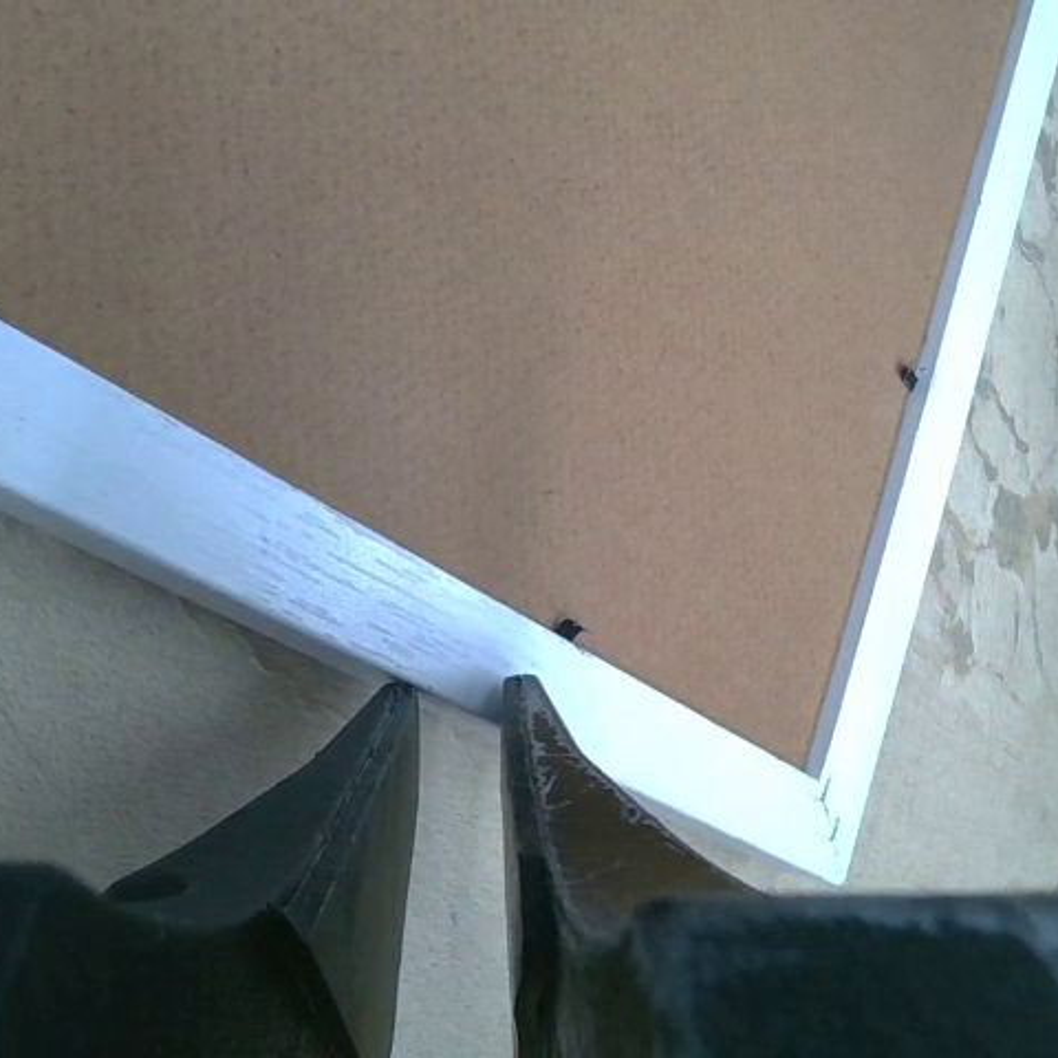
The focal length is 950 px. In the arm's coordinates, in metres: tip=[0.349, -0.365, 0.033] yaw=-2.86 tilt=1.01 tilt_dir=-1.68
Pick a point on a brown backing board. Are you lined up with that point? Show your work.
Brown backing board: pixel (499, 252)
Spot straight below the gripper: (406, 688)
Offset right in the picture ≈ 0.016 m
Offset up in the picture ≈ 0.080 m
Picture right, in the arm's axes = (cos(yaw), sin(yaw)) = (cos(-2.86), sin(-2.86)) = (-0.961, -0.278)
Picture up, in the arm's axes = (-sin(yaw), cos(yaw)) = (0.278, -0.961)
Move = offset right · picture right + offset up · picture up = 0.016 · (-0.961, -0.278) + 0.080 · (0.278, -0.961) = (0.007, -0.081) m
Goal = tip + move = (0.349, -0.365) + (0.007, -0.081) = (0.356, -0.446) m
Distance to move = √(0.007² + (-0.081)²) = 0.081 m
Lined up (within 0.02 m)? 0.081 ≥ 0.02, so no
